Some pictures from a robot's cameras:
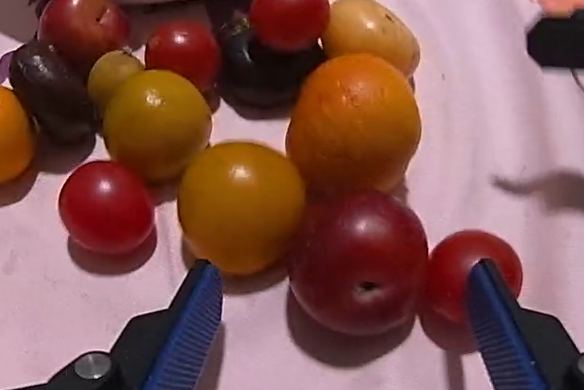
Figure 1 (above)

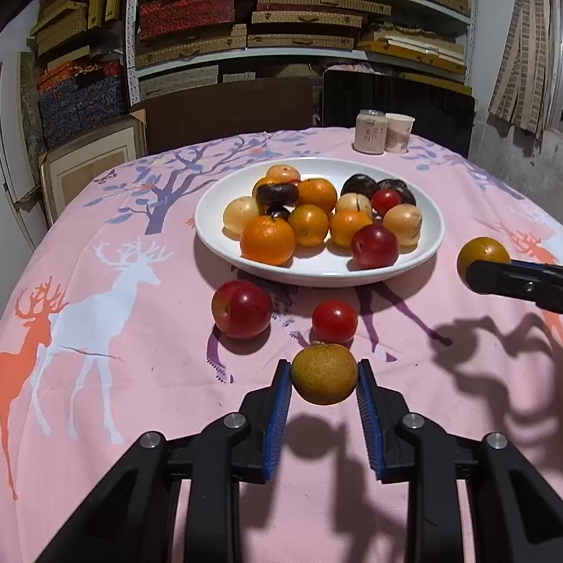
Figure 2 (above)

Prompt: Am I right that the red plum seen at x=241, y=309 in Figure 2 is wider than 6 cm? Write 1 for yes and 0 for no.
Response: 0

